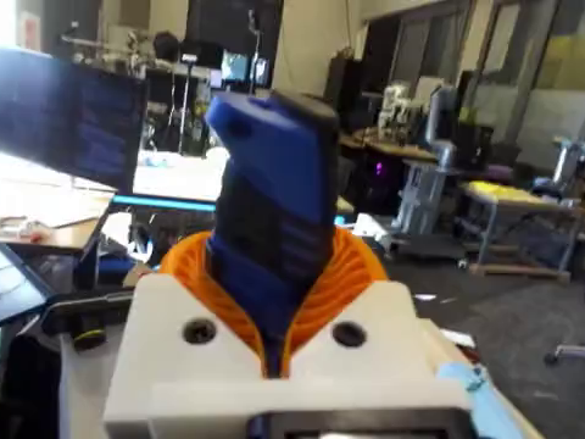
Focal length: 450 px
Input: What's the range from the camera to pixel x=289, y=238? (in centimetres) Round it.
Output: 17 centimetres
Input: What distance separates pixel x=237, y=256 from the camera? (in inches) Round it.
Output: 7 inches
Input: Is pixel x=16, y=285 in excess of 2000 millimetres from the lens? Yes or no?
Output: no
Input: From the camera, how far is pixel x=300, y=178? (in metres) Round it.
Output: 0.16 metres
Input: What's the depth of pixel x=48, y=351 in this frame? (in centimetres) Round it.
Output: 30 centimetres
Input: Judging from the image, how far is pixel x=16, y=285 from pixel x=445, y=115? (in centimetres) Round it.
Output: 471 centimetres
